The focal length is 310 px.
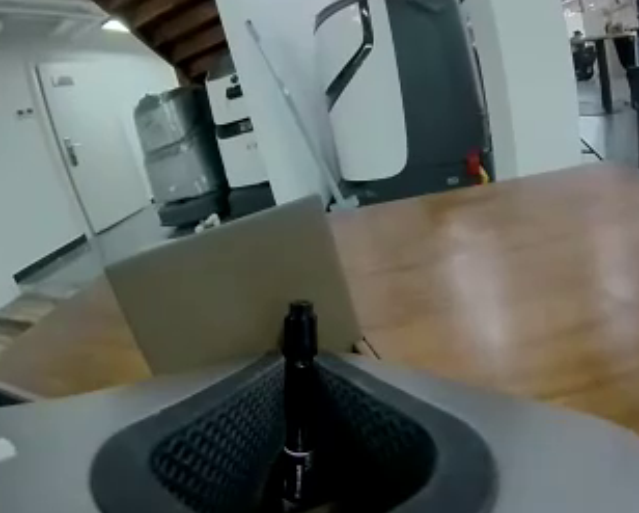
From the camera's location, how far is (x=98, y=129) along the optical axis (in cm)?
277.1

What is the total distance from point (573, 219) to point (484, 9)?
0.675 meters

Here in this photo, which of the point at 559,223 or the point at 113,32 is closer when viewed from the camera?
the point at 559,223

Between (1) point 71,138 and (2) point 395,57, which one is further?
(1) point 71,138

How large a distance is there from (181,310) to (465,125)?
4.142 feet

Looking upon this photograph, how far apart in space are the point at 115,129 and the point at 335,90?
3.078 m

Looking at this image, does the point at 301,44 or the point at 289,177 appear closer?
the point at 289,177

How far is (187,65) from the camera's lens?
2.406 meters

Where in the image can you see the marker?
[295, 422]

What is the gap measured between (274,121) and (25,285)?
2693mm

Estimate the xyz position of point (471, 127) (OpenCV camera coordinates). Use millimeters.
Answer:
(599, -476, 1080)

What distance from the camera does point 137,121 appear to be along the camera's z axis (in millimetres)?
1963

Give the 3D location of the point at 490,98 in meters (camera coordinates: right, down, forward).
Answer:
(0.534, -0.460, 0.815)

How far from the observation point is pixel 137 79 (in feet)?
10.366

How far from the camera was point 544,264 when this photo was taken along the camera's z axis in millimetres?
280

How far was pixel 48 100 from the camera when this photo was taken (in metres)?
2.204

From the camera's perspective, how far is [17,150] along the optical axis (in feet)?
6.594

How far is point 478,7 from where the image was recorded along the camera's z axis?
649 millimetres
